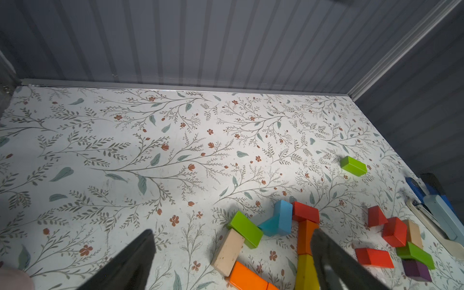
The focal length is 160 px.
Depth of the yellow block at pixel x=307, y=271 from the viewer? Answer: 11.3 inches, roughly.
The yellow block at pixel x=307, y=271 relative to the end effector axis, up/down, as seen from the wrist camera? Answer: Looks like 9.0 inches down.
Do I correct left or right to get aligned with the yellow block at pixel x=307, y=271? Answer: For the yellow block at pixel x=307, y=271, it's right.
